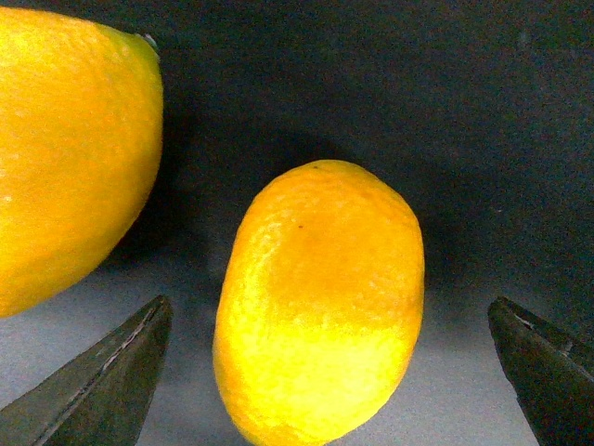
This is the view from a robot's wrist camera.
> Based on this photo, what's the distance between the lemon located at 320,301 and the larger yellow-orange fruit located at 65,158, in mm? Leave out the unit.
63
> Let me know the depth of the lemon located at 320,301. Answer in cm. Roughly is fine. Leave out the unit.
8
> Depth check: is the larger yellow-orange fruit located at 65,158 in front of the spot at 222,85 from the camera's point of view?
Yes.
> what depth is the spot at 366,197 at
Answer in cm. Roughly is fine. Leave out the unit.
9
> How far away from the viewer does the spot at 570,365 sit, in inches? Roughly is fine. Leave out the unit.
3
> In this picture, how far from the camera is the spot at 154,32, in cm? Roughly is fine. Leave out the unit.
14
